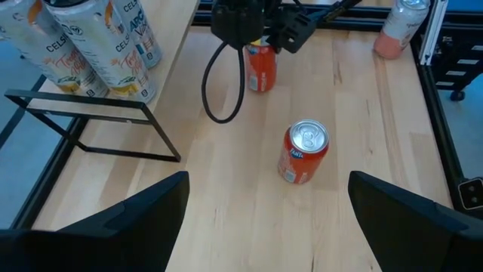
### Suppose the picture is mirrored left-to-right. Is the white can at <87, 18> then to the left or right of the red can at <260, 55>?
right

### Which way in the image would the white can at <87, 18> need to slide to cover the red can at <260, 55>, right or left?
right

